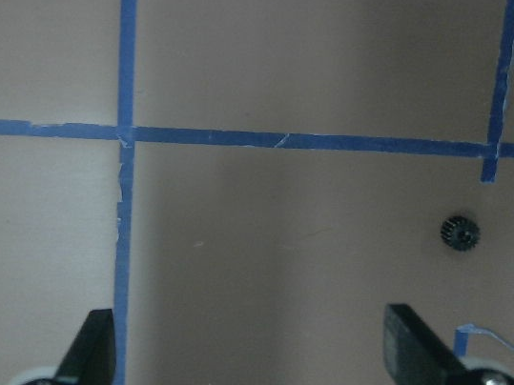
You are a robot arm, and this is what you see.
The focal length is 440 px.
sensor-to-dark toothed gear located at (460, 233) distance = 297 mm.
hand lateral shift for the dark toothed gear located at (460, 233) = Right by 153 mm.
